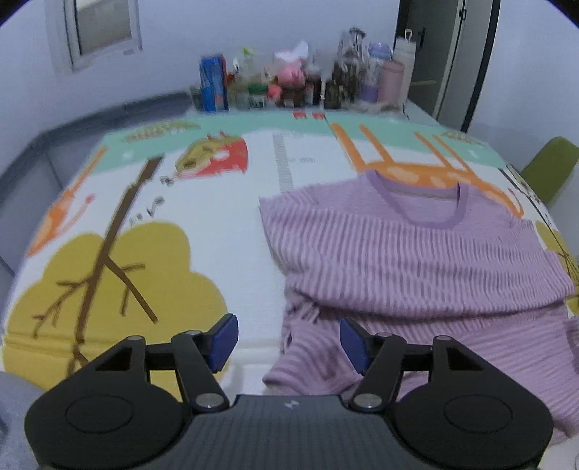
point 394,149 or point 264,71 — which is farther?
point 264,71

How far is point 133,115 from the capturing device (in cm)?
115.4

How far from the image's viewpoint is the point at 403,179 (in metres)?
0.420

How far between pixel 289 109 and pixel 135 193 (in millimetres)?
447

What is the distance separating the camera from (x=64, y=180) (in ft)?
4.337

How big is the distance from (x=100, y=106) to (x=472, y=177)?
1713 millimetres

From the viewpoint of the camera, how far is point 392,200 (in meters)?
0.365

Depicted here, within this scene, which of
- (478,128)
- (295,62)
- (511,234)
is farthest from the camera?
(478,128)

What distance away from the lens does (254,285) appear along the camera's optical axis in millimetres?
272

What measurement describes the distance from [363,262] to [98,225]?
37.3 centimetres

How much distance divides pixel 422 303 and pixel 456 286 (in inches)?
2.49

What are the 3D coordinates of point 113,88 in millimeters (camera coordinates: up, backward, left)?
(898, -1020, 964)

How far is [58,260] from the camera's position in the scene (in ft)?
0.943

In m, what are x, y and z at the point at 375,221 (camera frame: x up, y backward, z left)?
(0.040, -0.328, -0.106)

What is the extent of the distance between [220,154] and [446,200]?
404 mm

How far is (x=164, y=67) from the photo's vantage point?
1017 millimetres

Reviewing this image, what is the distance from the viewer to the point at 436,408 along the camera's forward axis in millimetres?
49

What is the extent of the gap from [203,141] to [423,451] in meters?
0.580

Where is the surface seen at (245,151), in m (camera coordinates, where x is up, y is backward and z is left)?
(0.192, -0.479, 0.085)

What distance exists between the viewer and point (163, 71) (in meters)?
1.033

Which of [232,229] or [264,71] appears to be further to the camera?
[264,71]

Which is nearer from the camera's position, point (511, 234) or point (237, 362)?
point (237, 362)

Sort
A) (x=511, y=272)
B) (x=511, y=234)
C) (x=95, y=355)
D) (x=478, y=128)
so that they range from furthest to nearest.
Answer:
(x=478, y=128) > (x=511, y=234) > (x=511, y=272) > (x=95, y=355)
